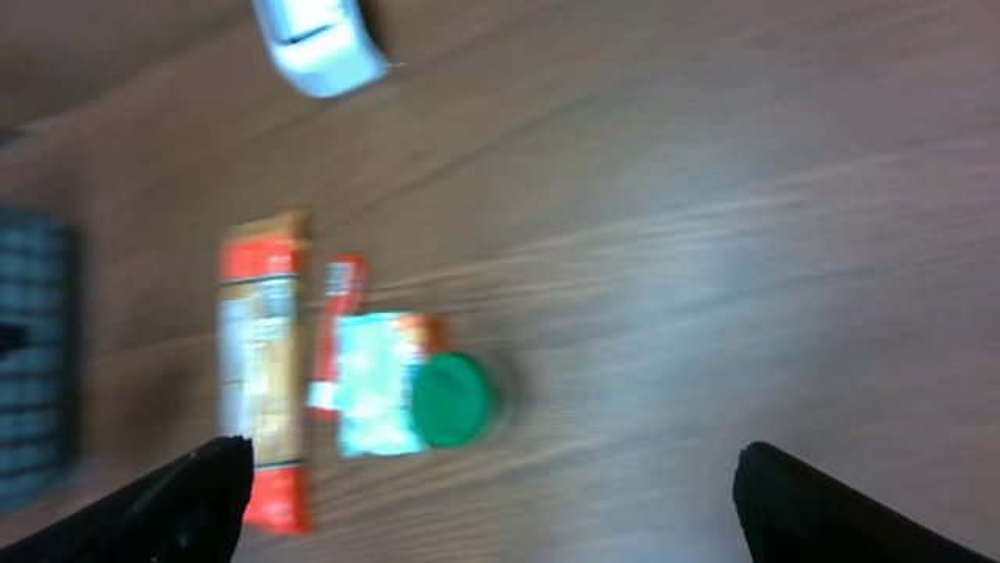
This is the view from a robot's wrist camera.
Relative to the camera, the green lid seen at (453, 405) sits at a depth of 346 mm.
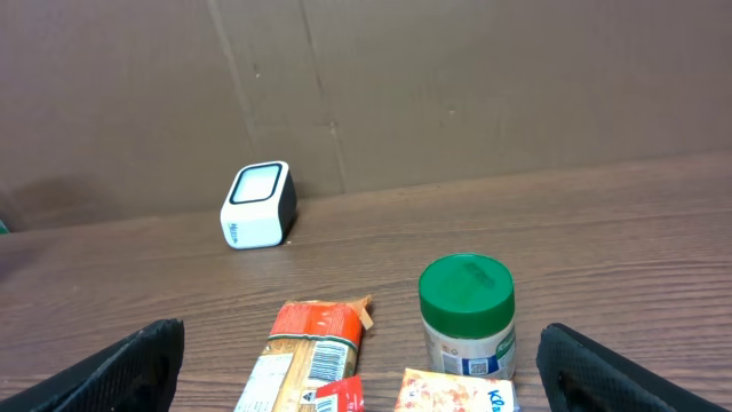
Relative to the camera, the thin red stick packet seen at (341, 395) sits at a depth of 254 mm.
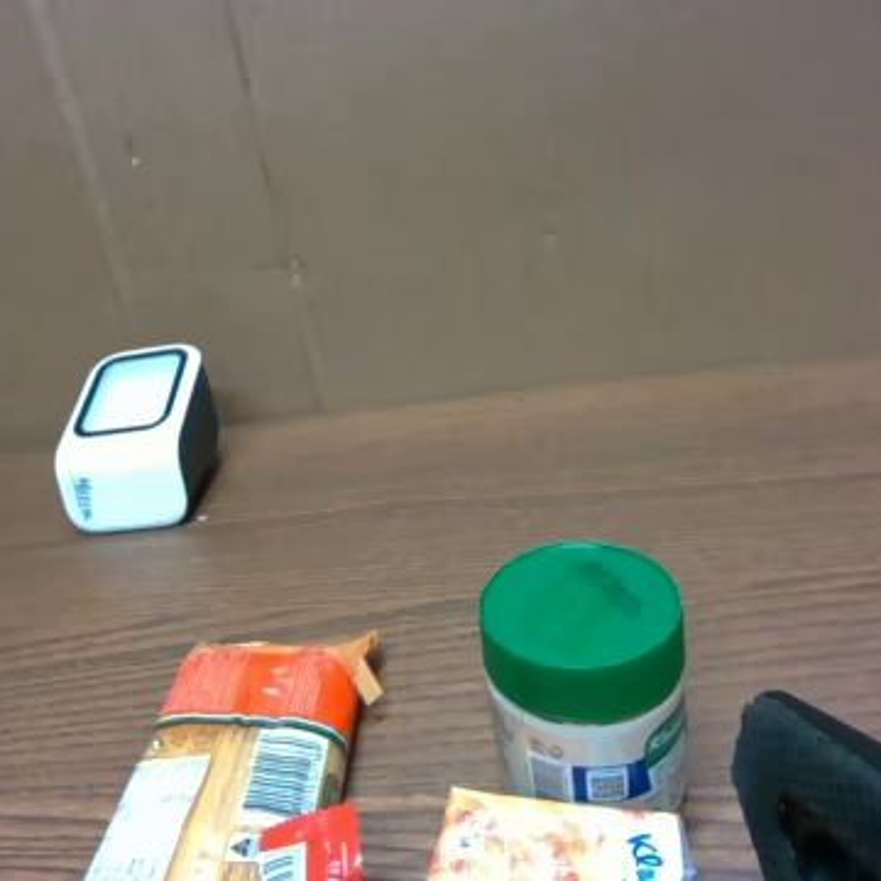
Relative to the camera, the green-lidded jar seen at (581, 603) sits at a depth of 261 mm.
